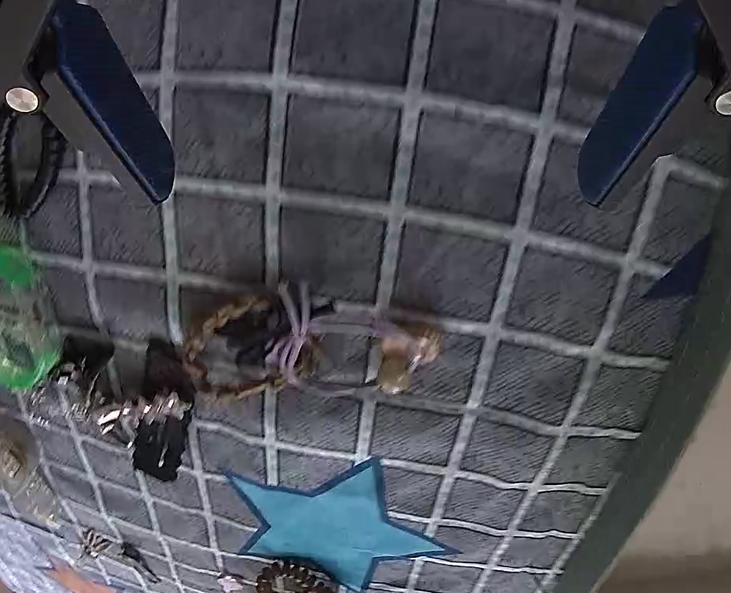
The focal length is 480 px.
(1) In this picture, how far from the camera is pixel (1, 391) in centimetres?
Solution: 24.1 cm
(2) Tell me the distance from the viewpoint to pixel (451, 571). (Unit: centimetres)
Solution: 25.4 cm
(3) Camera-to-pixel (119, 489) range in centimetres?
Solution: 26.3 cm
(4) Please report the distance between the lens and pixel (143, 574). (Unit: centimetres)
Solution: 31.6 cm
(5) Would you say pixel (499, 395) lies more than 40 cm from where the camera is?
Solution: no
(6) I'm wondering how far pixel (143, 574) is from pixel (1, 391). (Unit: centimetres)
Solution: 18.9 cm
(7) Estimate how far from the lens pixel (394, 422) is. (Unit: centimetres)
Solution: 20.2 cm
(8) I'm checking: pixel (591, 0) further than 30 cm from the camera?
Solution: no
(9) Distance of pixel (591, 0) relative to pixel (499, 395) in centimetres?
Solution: 15.4 cm
